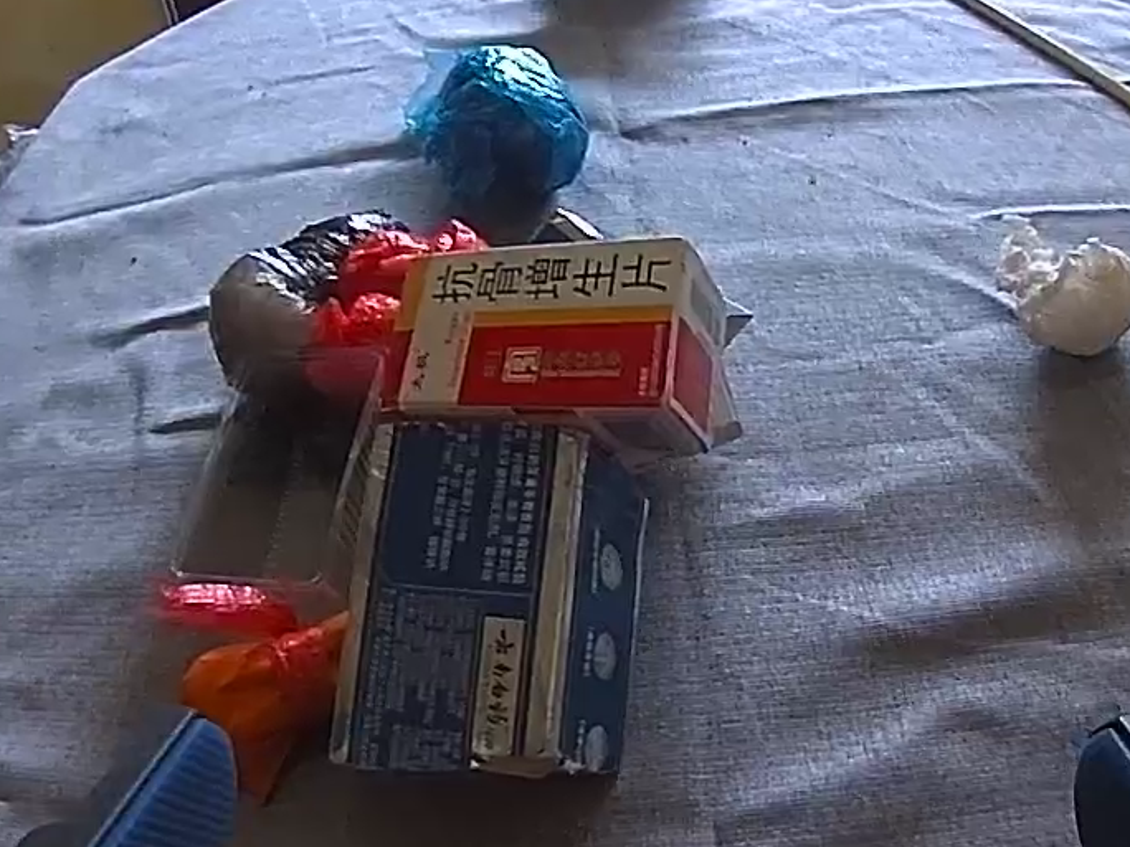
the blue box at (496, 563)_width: 0.07 m
